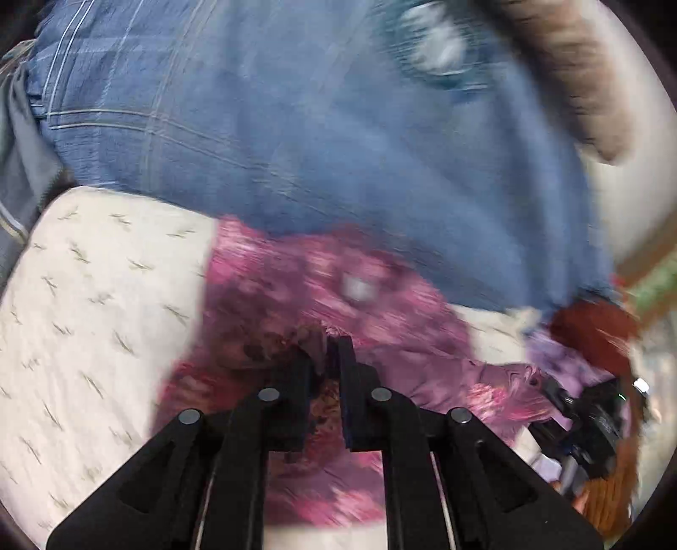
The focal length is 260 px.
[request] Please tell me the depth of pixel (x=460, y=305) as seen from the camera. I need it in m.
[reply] 0.420
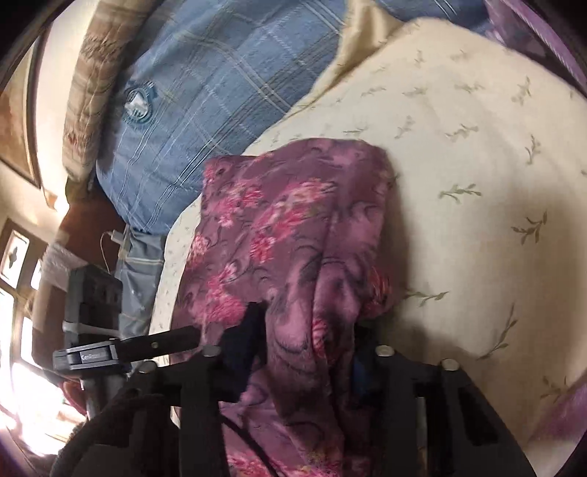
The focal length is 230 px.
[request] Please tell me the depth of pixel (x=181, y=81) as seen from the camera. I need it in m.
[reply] 0.307
